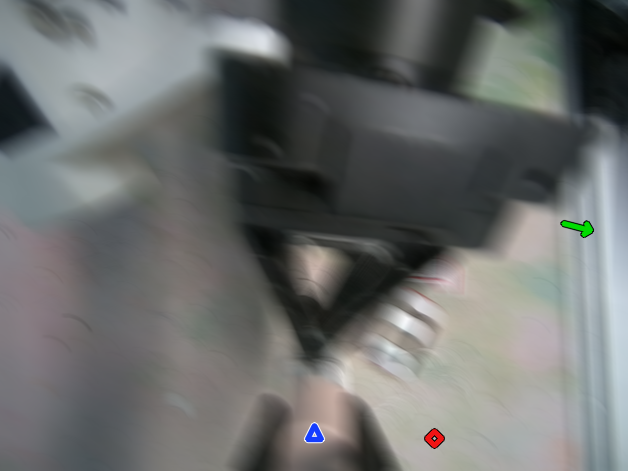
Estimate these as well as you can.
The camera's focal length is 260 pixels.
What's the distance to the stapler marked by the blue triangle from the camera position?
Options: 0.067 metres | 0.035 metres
0.067 metres
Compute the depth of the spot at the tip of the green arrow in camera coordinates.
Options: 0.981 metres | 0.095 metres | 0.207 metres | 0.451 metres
0.207 metres
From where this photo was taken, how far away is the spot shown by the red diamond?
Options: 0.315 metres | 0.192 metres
0.192 metres
